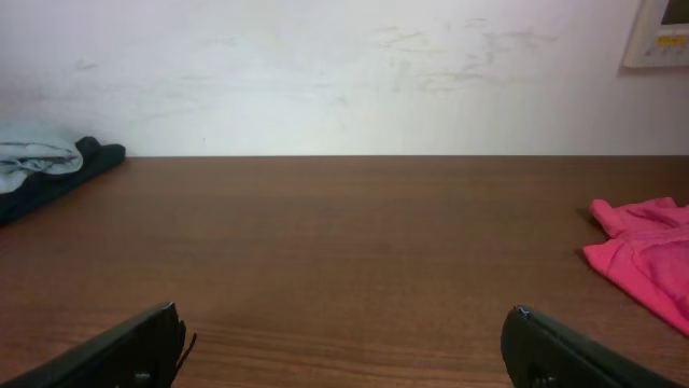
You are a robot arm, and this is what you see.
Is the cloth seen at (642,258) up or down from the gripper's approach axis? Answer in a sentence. It's down.
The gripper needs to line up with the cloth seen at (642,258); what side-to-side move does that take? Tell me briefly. 28.8cm to the right or so.
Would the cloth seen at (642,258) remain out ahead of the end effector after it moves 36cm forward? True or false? false
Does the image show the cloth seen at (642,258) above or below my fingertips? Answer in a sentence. In the image, the cloth seen at (642,258) is above the fingertips.
